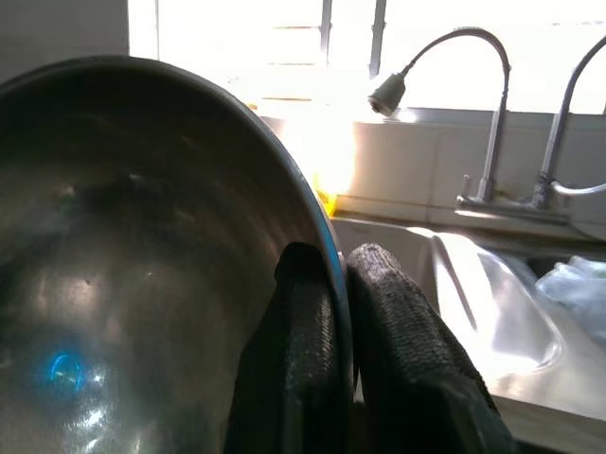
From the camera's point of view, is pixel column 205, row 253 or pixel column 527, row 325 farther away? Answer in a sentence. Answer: Pixel column 527, row 325 is further.
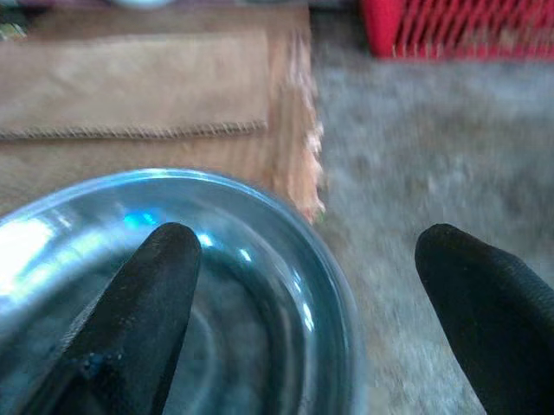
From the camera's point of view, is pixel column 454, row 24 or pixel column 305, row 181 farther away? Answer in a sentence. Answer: Pixel column 454, row 24 is further.
